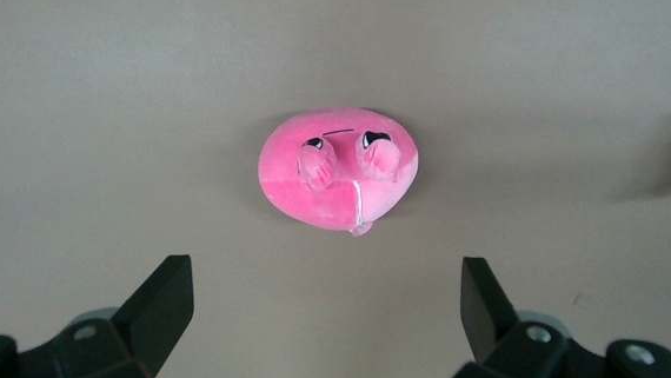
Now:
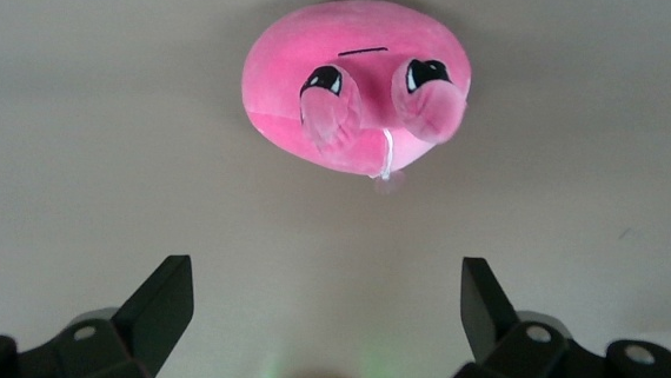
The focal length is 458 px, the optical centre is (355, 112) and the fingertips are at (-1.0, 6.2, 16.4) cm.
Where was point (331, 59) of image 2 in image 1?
[317, 136]
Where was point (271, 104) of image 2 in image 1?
[278, 172]
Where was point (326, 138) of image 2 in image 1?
[312, 174]
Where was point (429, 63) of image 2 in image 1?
[378, 133]
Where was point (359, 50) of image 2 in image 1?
[335, 131]
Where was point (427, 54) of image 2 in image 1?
[379, 131]
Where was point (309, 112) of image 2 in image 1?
[302, 159]
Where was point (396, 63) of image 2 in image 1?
[358, 135]
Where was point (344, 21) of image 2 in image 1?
[326, 116]
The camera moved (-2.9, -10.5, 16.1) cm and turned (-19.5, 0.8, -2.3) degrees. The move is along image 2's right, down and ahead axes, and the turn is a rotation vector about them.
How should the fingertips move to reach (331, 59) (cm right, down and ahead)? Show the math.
Match in image 1: (317, 136)
Lens distortion: small
Without the rotation = (317, 136) rotated by (19.5, -0.8, 2.3) degrees = (311, -25)
Parallax in y = -25 − 59 = -84 px
Pixels from centre = -25 − 112 = -137 px
Depth = (focal length × move down − pixels from centre × move ahead) ÷ parallax = (458 × (-10.5) − (-137) × 16.1) ÷ (-84) = (-4809 − (-2205.7)) ÷ (-84) = -2603.3 ÷ (-84) = 31.0 cm
Right of the camera = (x − centre x) × depth ÷ focal length = (331 − 355) × 31.0 ÷ 458 = -1.6 cm
Down from the camera = (y − centre y) × depth ÷ focal length = (59 − 112) × 31.0 ÷ 458 = -3.6 cm
From the fingertips = (right, down, depth) − fingertips = (-1.6, -3.6, 31.0) − (-1.0, 6.2, 16.4) = (-0.6, -9.8, 14.6) cm
Would closing now pinch that exact spot? no
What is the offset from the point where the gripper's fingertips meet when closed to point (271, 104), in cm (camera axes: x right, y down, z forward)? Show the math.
Match in image 1: (278, 172)
Lens distortion: small
Without the rotation = (278, 172) rotated by (19.5, -0.8, 2.3) degrees = (271, 11)
Parallax in y = 11 − 104 = -93 px
Pixels from centre = 11 − 112 = -101 px
Depth = (focal length × move down − pixels from centre × move ahead) ÷ parallax = (458 × (-10.5) − (-101) × 16.1) ÷ (-93) = (-4809 − (-1626.1)) ÷ (-93) = -3182.9 ÷ (-93) = 34.2 cm
Right of the camera = (x − centre x) × depth ÷ focal length = (271 − 355) × 34.2 ÷ 458 = -6.3 cm
Down from the camera = (y − centre y) × depth ÷ focal length = (104 − 112) × 34.2 ÷ 458 = -0.6 cm
From the fingertips = (right, down, depth) − fingertips = (-6.3, -0.6, 34.2) − (-1.0, 6.2, 16.4) = (-5.3, -6.8, 17.8) cm
Would closing now pinch that exact spot? no
